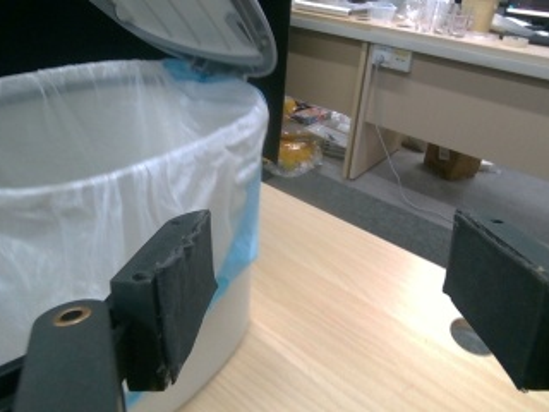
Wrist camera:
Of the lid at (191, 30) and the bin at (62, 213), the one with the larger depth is the lid.
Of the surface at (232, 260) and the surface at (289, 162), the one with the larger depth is the surface at (289, 162).
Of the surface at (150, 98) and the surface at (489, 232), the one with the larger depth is the surface at (150, 98).
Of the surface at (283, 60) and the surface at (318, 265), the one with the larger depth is the surface at (283, 60).
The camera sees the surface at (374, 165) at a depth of 1939 mm.
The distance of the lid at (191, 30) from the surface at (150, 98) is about 86 mm.
